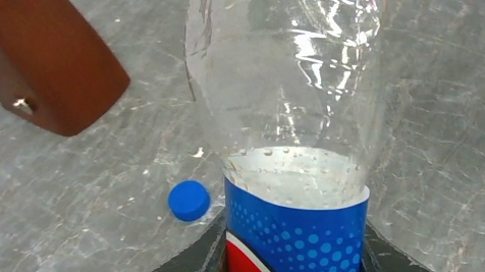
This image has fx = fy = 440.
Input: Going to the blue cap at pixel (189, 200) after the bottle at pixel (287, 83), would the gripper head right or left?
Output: left
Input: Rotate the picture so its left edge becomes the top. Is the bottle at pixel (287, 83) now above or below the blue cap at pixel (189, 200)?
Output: below
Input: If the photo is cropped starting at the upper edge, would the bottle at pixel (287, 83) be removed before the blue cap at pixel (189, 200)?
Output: yes
